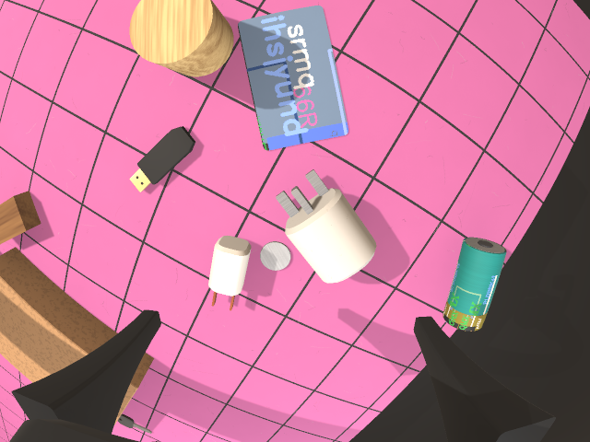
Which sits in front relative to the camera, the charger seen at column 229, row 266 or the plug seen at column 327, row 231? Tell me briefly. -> That's the plug.
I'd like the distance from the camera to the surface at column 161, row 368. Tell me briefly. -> Around 26 cm.
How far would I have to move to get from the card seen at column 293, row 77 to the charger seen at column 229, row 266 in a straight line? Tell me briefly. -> approx 12 cm
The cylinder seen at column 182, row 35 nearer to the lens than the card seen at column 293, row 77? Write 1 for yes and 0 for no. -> 1
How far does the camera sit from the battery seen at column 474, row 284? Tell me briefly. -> The camera is 19 cm from the battery seen at column 474, row 284.
